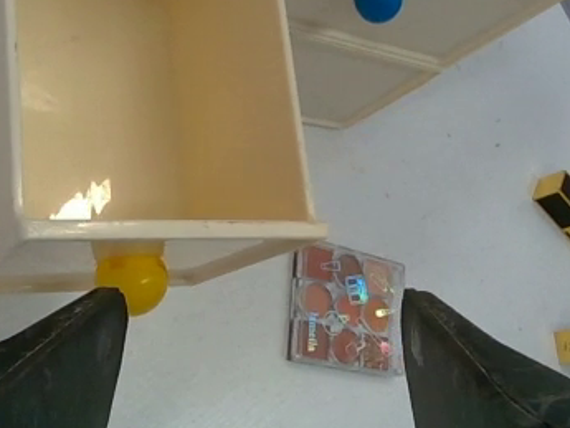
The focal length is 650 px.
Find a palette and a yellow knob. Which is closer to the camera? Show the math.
Palette: pixel (346, 291), depth ~ 35.5 cm
Yellow knob: pixel (139, 275), depth ~ 16.7 cm
Depths: 16.7 < 35.5
Answer: yellow knob
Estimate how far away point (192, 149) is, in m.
0.216
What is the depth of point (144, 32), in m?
0.228
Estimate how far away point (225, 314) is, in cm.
31.7
